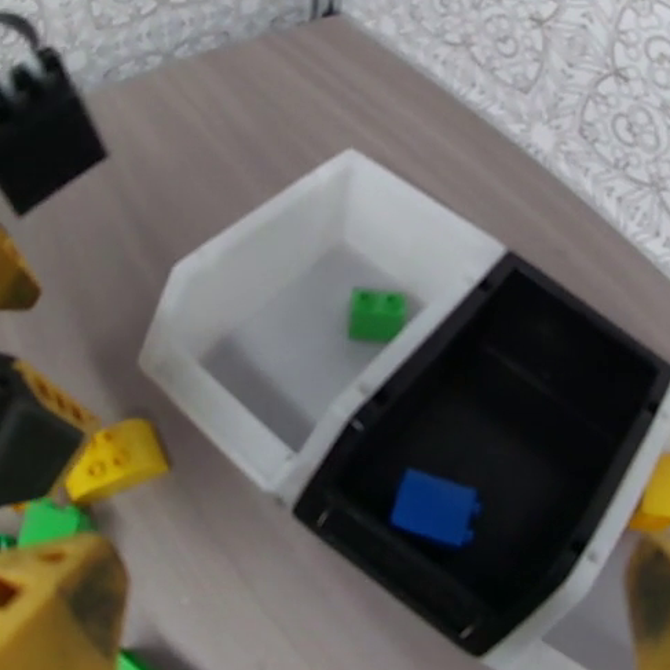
If this image were split down the middle into two tiles, which tile would hold the yellow lego near [121, 456], left or right?
Answer: Left.
To help a person at the camera spot the green lego near [379, 312], should I tell them it's left or right of the yellow lego near [121, 456]?
Answer: Right.
